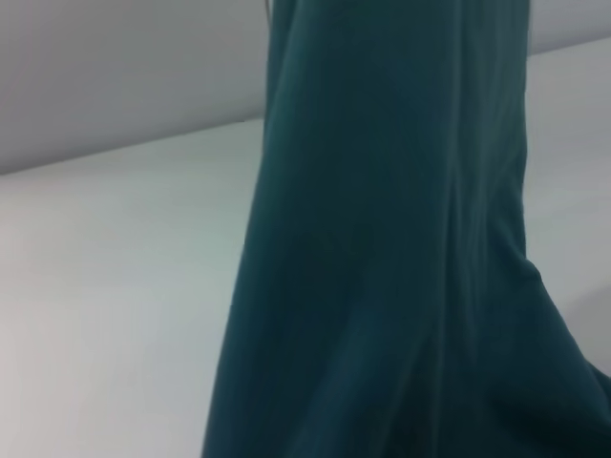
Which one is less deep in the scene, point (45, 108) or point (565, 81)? Point (45, 108).
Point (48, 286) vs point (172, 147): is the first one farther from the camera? No.
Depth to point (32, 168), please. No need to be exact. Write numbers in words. Sixty-two centimetres.
